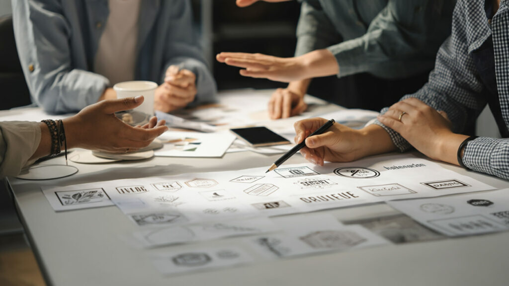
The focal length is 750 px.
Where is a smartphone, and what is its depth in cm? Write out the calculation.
Location: (259, 136)
Opposite edges: (230, 129), (290, 142)
Size in the image = √((290 − 230)² + (142 − 129)²) = 61 px
Physical size ≈ 12.5 cm
Depth = focal length × physical size ÷ size in the image = 750 × 12.5 ÷ 61 = 153.7 cm
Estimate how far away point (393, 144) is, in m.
1.457
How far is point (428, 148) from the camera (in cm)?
140.0
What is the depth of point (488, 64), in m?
1.444
